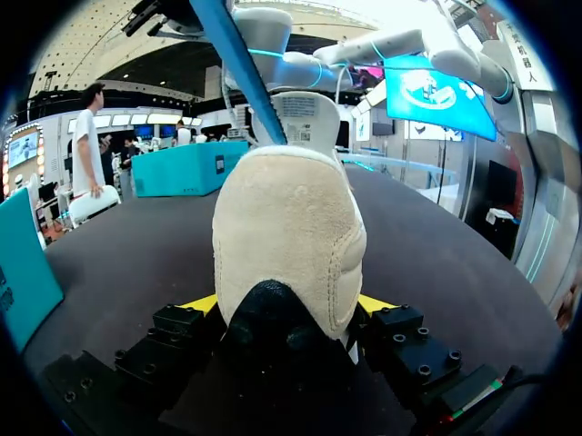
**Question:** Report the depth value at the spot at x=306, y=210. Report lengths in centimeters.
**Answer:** 6.2cm.

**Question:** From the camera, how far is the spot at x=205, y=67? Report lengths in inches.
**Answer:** 201.2in.

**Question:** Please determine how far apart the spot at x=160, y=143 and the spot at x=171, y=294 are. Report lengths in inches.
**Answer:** 248.0in.

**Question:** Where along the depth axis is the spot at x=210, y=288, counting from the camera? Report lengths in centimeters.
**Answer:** 16.4cm.

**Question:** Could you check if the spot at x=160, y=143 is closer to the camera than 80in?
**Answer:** No.

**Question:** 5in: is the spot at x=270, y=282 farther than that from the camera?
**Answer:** No.

